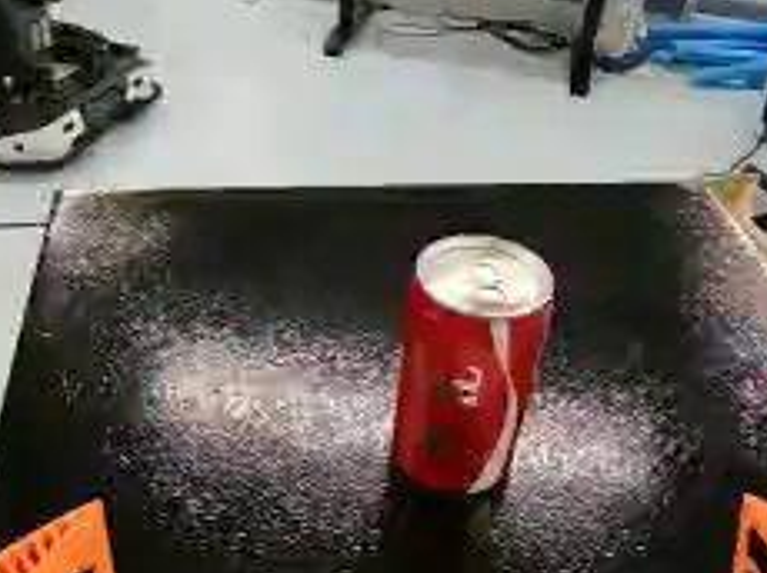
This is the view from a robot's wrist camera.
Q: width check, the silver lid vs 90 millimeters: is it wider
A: Nope
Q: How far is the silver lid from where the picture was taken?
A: 311 millimeters
